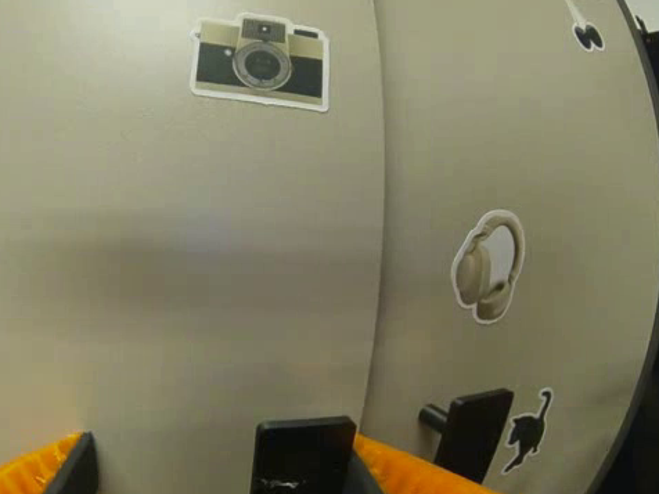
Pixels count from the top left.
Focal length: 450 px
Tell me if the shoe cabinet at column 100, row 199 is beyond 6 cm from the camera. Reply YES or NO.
YES
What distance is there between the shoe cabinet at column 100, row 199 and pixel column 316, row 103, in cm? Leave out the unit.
8.9
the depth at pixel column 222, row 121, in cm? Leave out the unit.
14.6
